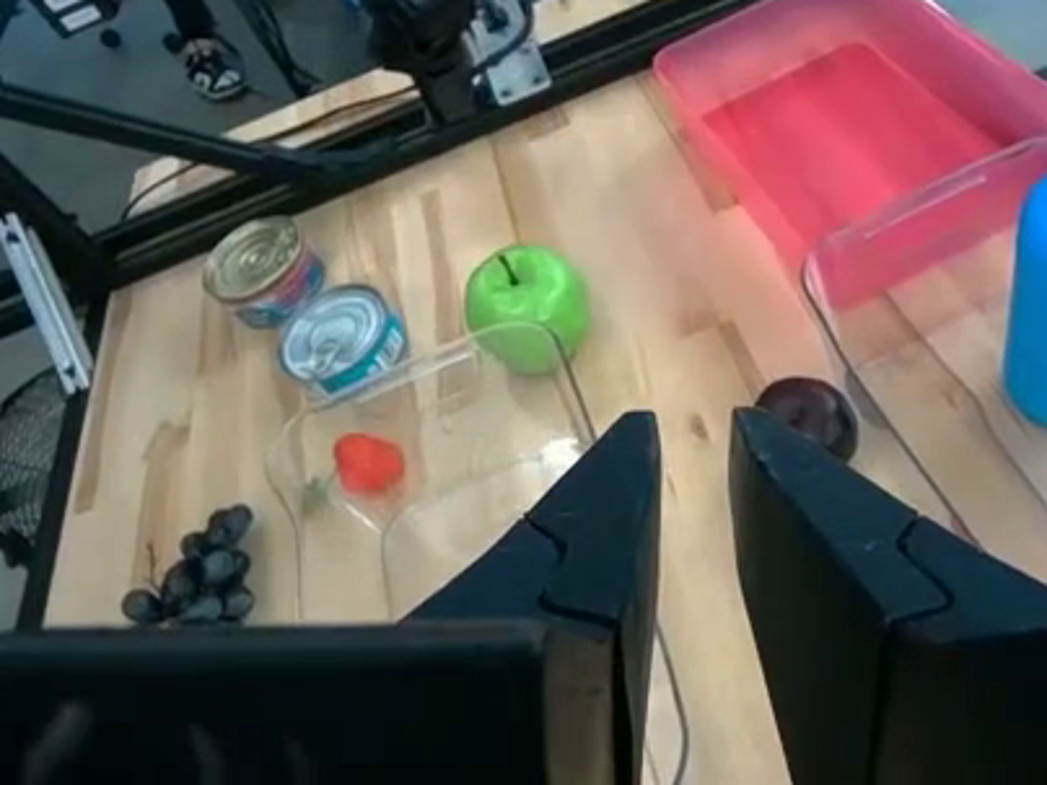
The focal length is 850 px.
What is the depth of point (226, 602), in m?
0.482
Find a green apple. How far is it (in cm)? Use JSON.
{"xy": [524, 288], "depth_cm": 52.9}
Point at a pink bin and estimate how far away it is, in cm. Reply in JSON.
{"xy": [843, 97], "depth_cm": 65.9}
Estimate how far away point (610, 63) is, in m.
0.750
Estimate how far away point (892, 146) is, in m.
0.610
